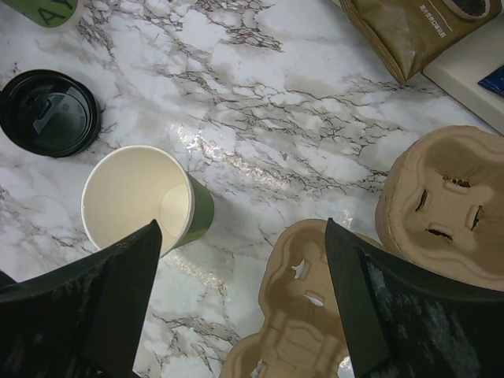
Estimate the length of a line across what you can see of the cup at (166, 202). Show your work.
Real span ≈ 11.3 cm
Edges: (82, 192), (213, 208)
Span in pixels = √((213 - 82)² + (208 - 192)²) = 132 px
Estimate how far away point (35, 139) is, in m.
0.339
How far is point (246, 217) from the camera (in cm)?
32.3
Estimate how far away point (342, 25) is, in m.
0.331
